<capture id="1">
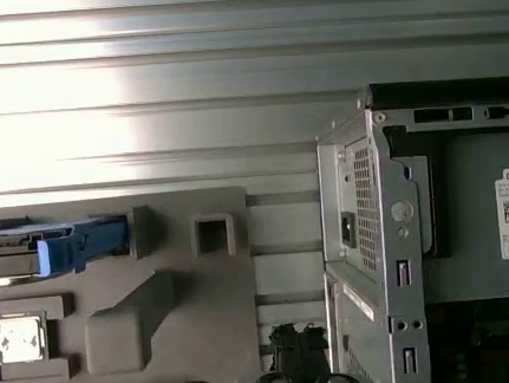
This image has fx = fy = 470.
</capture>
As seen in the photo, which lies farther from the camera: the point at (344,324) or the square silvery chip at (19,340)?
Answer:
square silvery chip at (19,340)
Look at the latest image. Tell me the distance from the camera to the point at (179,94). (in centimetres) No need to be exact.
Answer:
37
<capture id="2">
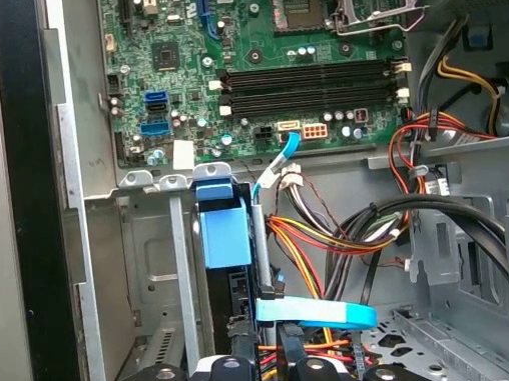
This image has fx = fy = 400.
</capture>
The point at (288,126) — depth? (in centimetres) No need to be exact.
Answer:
32
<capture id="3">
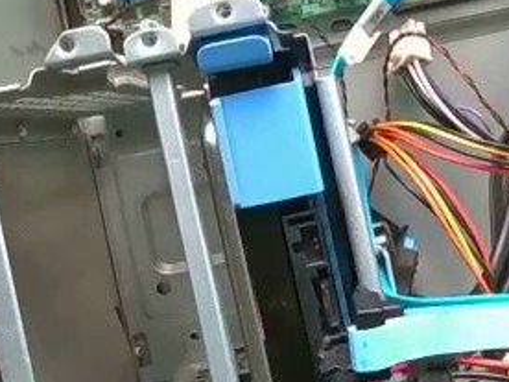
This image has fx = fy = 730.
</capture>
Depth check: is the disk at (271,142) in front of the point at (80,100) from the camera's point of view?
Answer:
Yes
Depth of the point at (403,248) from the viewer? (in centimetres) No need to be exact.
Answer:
30
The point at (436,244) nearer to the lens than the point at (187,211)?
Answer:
No
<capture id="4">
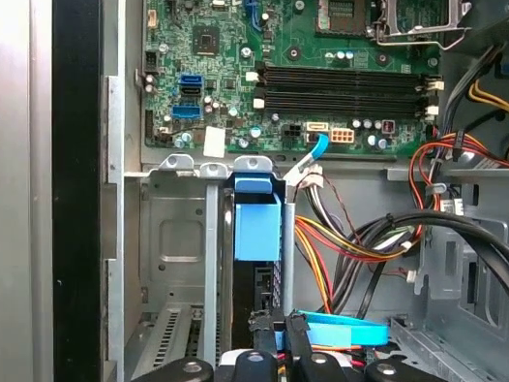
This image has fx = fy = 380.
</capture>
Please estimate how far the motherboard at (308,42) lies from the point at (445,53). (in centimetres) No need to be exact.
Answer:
12
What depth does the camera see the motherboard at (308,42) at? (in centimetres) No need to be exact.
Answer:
31
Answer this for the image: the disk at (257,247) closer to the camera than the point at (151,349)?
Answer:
Yes
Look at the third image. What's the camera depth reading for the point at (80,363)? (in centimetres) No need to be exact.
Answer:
26
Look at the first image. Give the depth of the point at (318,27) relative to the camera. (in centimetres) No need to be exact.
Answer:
37
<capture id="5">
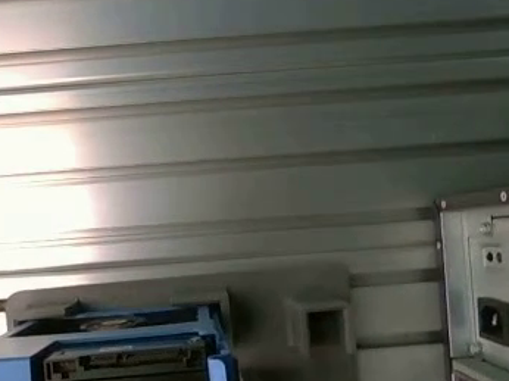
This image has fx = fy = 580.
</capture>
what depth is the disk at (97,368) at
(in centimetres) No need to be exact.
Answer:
21
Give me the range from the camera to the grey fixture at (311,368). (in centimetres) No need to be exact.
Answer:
36
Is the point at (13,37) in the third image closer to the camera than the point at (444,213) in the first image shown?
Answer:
No
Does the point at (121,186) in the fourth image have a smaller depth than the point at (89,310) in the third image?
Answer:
Yes
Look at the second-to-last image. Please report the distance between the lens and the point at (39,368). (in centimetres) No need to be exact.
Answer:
32
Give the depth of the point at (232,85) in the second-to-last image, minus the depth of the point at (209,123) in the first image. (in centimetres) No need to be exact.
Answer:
-7
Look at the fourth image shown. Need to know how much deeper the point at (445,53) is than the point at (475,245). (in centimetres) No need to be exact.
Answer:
9
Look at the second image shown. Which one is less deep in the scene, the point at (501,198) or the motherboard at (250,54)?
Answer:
point at (501,198)
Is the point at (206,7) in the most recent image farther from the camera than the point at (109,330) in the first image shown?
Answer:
Yes
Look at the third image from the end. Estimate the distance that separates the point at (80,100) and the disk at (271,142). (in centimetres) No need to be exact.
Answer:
9
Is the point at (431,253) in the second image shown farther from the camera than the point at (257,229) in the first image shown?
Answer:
No
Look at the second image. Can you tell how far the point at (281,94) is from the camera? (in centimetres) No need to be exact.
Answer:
32
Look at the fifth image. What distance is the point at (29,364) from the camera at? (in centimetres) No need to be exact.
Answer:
20
